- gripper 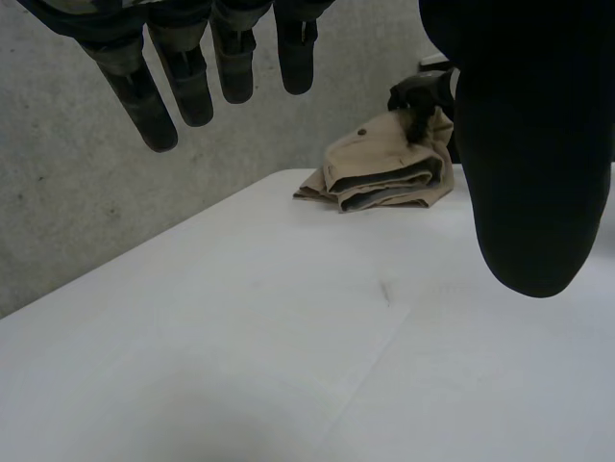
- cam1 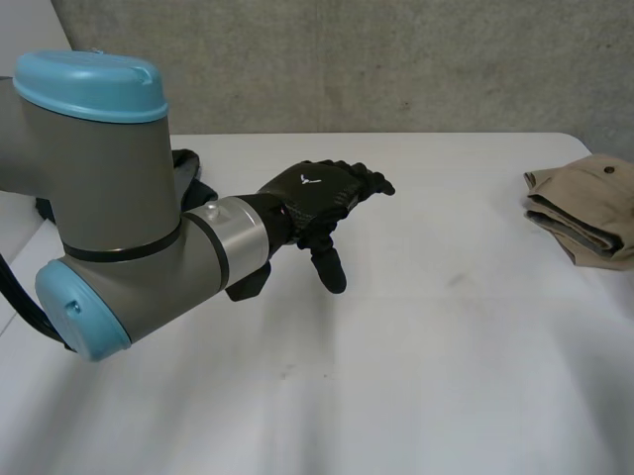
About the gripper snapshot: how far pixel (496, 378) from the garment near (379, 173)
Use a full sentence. The actual distance between pixel (496, 378) and the garment near (379, 173) is close to 37.2 centimeters.
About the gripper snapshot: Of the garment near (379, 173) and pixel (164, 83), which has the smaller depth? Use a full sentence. Of the garment near (379, 173) and pixel (164, 83), the one in front from the camera's view is the garment near (379, 173).
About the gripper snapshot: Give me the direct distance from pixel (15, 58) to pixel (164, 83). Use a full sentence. The actual distance between pixel (15, 58) and pixel (164, 83) is close to 23.1 centimeters.
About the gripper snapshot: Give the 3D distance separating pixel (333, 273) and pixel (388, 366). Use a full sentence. Pixel (333, 273) and pixel (388, 366) sit about 16.3 centimeters from each other.
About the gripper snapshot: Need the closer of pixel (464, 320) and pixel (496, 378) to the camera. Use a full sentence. Measured from the camera, the closer of pixel (464, 320) and pixel (496, 378) is pixel (496, 378).
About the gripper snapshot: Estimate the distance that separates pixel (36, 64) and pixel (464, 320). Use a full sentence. In the real scene, pixel (36, 64) and pixel (464, 320) are separated by 67.3 centimeters, point to point.
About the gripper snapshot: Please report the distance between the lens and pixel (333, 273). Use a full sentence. From where the picture was taken, pixel (333, 273) is about 45.3 centimeters away.
